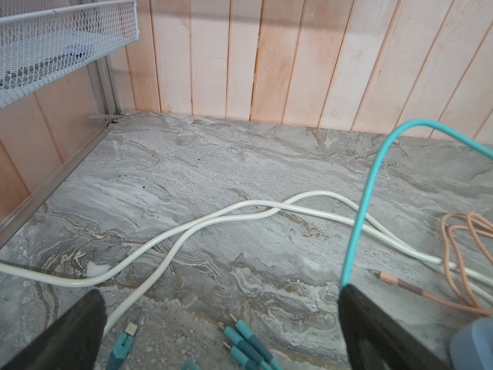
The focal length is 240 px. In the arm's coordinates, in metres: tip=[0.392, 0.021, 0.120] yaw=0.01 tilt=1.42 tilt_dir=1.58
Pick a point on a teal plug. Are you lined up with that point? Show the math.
Teal plug: at (125, 342)
Where the gripper would land if it went straight down: below the picture
Offset right in the picture ≈ -0.067 m
Offset up in the picture ≈ 0.026 m
Picture right, in the arm's axes = (cos(yaw), sin(yaw)) = (cos(0.01), sin(0.01)) = (1.000, 0.010)
Picture up, in the arm's axes = (-sin(yaw), cos(yaw)) = (-0.010, 1.000)
Move = offset right × picture right + offset up × picture up = -0.067 × (1.000, 0.010) + 0.026 × (-0.010, 1.000) = (-0.067, 0.025) m
Target = tip + move = (0.392, 0.021) + (-0.067, 0.025) = (0.325, 0.046) m
Length of the move = √((-0.067)² + 0.025²) = 0.072 m
Lined up (within 0.02 m)? 0.072 ≥ 0.02, so no
